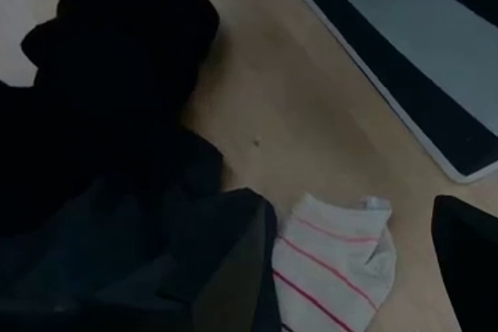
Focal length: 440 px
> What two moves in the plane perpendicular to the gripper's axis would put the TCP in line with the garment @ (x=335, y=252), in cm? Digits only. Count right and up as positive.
[0.5, -10.4]
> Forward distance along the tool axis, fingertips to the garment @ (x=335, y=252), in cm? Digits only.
13.1
